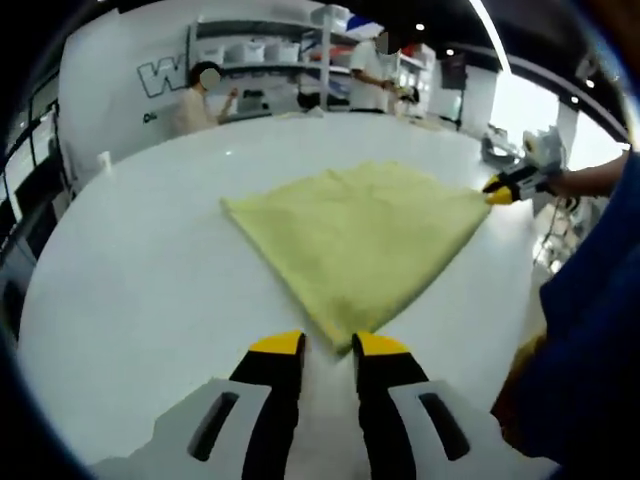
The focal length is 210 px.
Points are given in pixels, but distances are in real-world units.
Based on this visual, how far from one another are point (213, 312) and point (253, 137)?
58.4 cm

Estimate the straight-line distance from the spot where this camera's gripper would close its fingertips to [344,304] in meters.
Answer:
0.031

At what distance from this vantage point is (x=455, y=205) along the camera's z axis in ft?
0.905

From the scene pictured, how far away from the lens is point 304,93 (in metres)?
2.443

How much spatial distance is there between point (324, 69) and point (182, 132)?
1823 millimetres

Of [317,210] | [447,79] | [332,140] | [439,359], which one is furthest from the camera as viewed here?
[447,79]

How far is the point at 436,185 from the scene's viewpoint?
332mm

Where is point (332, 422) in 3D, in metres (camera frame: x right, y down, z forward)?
(0.004, 0.102, 0.088)

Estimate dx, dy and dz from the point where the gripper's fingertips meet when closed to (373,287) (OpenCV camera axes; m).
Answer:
(0.040, -0.014, 0.037)

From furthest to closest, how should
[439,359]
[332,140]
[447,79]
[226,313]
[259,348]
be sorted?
[447,79] > [332,140] > [226,313] > [439,359] > [259,348]

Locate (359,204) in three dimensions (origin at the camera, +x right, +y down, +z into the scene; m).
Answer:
(0.042, -0.045, 0.258)

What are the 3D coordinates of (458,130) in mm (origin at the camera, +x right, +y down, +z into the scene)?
(1392, -1160, 1696)

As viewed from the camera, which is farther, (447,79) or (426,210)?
(447,79)

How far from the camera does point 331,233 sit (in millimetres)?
211

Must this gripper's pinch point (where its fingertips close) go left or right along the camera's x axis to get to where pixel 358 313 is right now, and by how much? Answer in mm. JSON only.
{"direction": "right", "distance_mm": 26}

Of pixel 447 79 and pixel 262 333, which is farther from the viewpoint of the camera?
pixel 447 79

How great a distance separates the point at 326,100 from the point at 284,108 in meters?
0.898

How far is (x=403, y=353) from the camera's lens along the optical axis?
0.277 ft

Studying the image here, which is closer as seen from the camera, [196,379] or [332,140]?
[196,379]

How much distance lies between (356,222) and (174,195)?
290mm

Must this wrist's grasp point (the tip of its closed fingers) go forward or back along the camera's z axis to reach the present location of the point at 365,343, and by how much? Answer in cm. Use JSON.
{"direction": "back", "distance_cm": 2.6}

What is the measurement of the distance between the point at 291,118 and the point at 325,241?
0.928 m

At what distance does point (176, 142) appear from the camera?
64.0 cm

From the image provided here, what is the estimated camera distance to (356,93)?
4.452 ft

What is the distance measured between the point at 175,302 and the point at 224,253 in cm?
6.8

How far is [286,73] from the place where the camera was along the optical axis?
2193 mm

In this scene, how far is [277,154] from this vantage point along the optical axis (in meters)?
0.424
